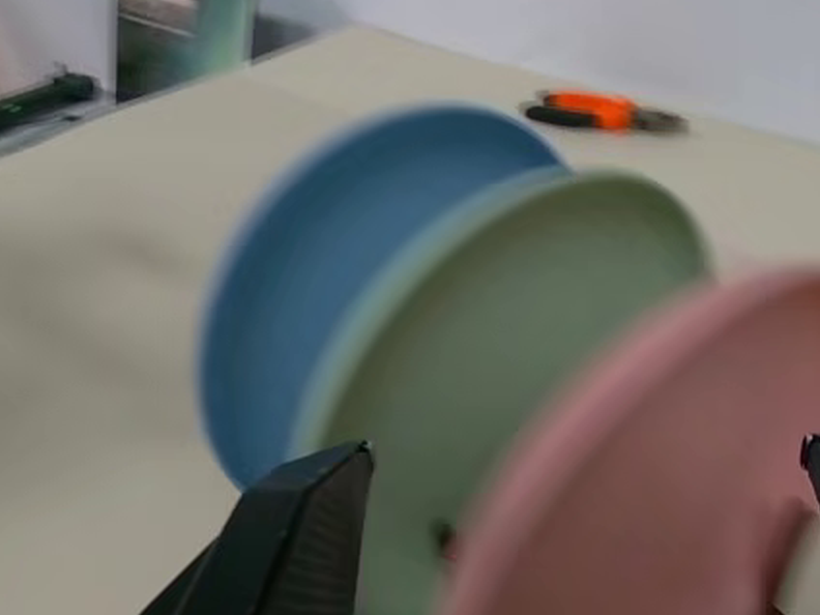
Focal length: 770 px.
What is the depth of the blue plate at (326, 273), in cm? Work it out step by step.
Real size ≈ 14.3 cm
Endpoints: (201, 401), (486, 111)
Size in pixels = √((486 − 201)² + (401 − 111)²) = 407 px
Distance = focal length × real size ÷ size in pixels = 770 × 14.3 ÷ 407 = 27.1 cm
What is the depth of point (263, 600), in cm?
6.6
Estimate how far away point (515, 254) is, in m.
0.21
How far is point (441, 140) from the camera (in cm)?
26.9
